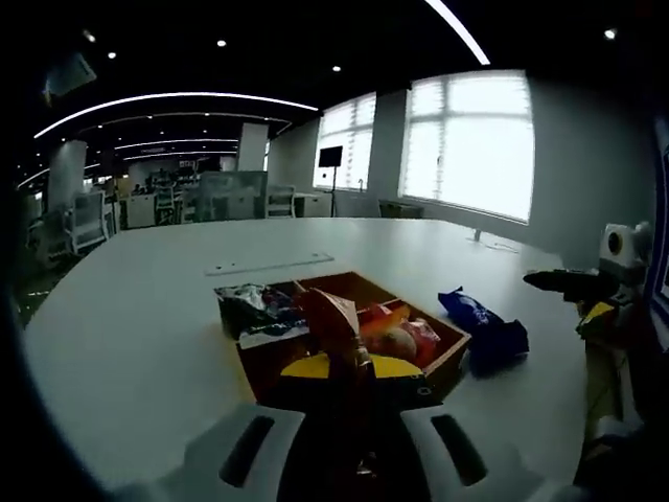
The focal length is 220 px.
Question: Compute the depth of the spot at pixel (327, 242) in camera coordinates. Use centimetres. A rough figure will do. Spell it out.
Answer: Sixty-seven centimetres

Question: From the camera, how far is the spot at pixel (327, 200) in centimetres? A rough figure will do. Spell it out.
Answer: Three hundred fifty-five centimetres

Question: Am I right that the spot at pixel (358, 115) is closer to the camera than the spot at pixel (320, 235), or not?
Answer: Nope

Question: Please report the distance between the lens and the spot at pixel (190, 112). Use centimetres. A rough figure will do. Spell it out.
Answer: Three hundred three centimetres

Question: distance camera the spot at pixel (257, 156)
Use centimetres. A rough figure will do. Spell it out.
Answer: Four hundred eighty-three centimetres

Question: What is the depth value of the spot at pixel (517, 152) in centimetres? A rough figure will do. Spell it out.
Answer: One hundred fifty-six centimetres

Question: I'd like to know the distance between the spot at pixel (358, 115) and the spot at pixel (320, 235). Use centimetres. A rough figure will do. Spell it out.
Answer: Three hundred fifty-two centimetres

